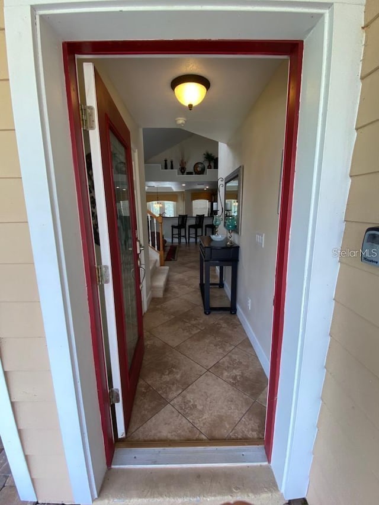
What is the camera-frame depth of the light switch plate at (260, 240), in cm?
195.1
